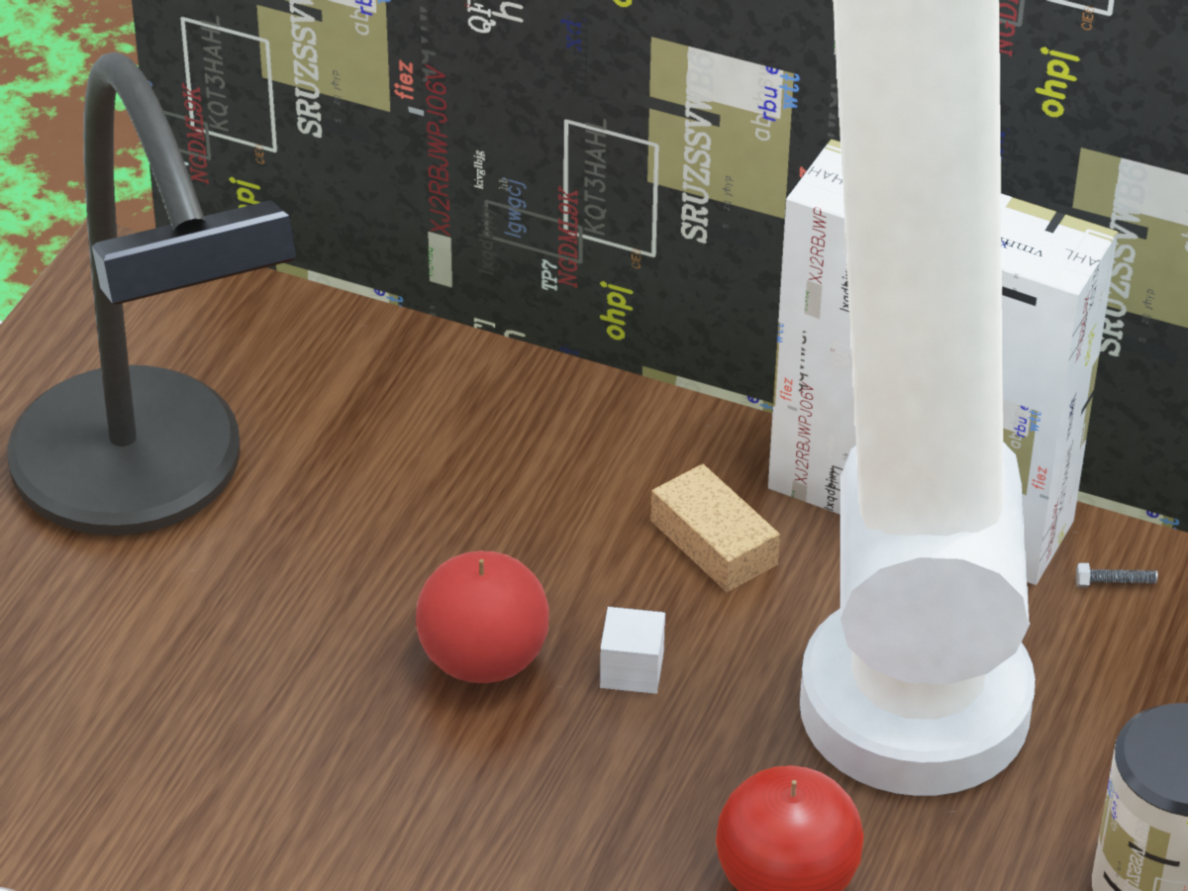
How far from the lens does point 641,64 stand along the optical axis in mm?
1982

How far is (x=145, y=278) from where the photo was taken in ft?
5.118

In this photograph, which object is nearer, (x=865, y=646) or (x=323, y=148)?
(x=865, y=646)

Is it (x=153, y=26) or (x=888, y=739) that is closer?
(x=888, y=739)

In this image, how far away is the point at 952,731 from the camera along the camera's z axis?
5.784ft

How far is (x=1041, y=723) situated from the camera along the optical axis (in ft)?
5.952

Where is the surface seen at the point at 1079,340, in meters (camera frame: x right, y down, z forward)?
(0.258, -0.056, 1.777)

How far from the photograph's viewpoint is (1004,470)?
1.731 meters

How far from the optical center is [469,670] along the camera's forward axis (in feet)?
5.901

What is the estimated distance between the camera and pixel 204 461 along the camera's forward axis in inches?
75.94

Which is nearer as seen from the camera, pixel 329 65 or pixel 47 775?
pixel 47 775

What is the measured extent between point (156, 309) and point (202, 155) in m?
0.166

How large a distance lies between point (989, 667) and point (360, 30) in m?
0.607

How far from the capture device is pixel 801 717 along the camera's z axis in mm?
1810

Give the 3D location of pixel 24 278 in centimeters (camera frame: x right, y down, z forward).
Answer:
(-55.6, -16.3, 326.5)

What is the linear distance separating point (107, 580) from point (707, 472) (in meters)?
0.345

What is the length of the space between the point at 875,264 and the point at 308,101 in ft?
2.111

